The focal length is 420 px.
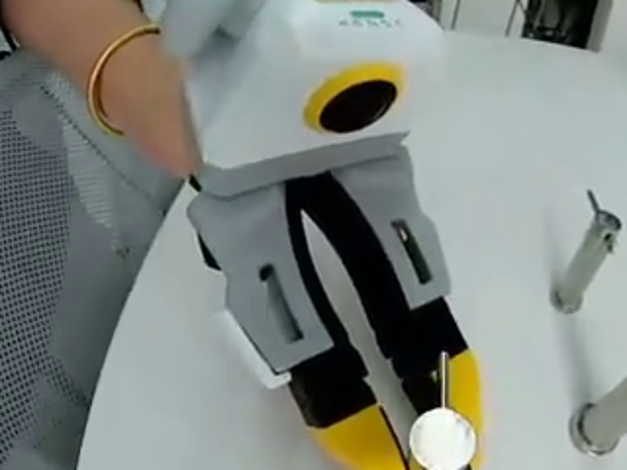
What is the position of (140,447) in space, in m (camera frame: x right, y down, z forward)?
(-0.093, 0.099, 0.178)

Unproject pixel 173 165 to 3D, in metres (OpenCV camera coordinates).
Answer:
(-0.056, -0.028, 0.158)

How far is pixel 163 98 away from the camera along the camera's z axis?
15.6 cm

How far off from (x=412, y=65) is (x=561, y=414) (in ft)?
0.53

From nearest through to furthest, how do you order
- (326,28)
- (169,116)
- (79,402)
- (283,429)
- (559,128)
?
(326,28), (169,116), (283,429), (79,402), (559,128)

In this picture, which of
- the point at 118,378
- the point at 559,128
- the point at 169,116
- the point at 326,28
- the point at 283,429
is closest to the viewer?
the point at 326,28

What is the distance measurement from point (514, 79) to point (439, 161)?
0.590 ft

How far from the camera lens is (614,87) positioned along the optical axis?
367mm

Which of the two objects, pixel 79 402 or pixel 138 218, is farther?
pixel 138 218

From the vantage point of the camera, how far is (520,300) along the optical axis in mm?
199

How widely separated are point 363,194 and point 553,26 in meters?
2.39

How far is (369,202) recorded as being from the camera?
0.501 feet

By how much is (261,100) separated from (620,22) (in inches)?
84.90

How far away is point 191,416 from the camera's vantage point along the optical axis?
7.32 inches

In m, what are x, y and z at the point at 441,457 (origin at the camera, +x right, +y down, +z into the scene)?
(0.034, 0.063, 0.102)

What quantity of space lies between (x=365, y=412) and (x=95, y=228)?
26.6cm

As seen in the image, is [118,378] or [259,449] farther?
[118,378]

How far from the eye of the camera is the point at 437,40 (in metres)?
0.10

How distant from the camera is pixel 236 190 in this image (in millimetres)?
132

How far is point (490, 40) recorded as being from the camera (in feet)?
1.50

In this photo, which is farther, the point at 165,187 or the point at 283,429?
the point at 165,187

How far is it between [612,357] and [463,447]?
0.412 ft

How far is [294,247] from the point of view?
13.9cm
